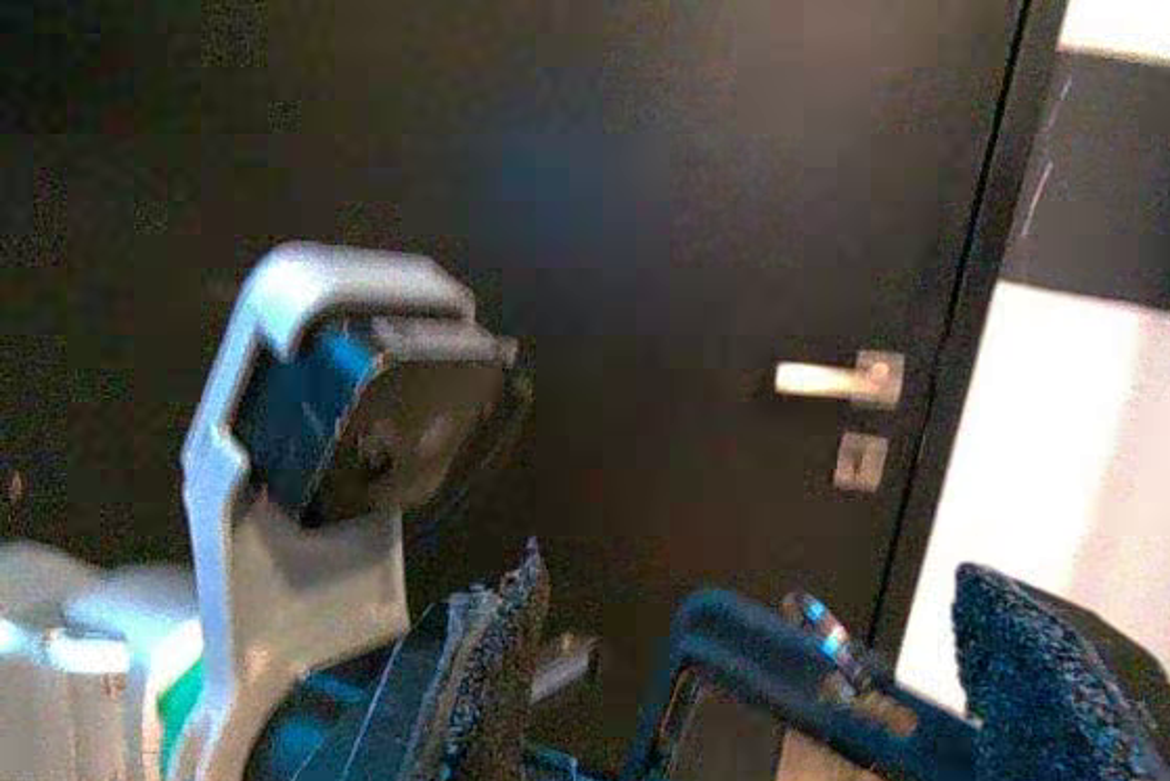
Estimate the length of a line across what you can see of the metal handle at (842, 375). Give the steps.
Real span ≈ 12.7 cm
Edge pixels: (778, 368), (900, 382)
Span in pixels = √((900 - 778)² + (382 - 368)²) = 123 px
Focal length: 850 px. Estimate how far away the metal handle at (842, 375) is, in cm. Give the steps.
Distance from the camera = focal length × real span / span in pixels = 850 × 12.7 / 123 = 87.8 cm
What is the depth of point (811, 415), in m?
0.879
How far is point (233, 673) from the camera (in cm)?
15.1
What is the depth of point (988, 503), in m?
0.915
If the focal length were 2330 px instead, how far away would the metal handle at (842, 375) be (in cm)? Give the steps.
Distance from the camera = focal length × real span / span in pixels = 2330 × 12.7 / 123 = 240.6 cm
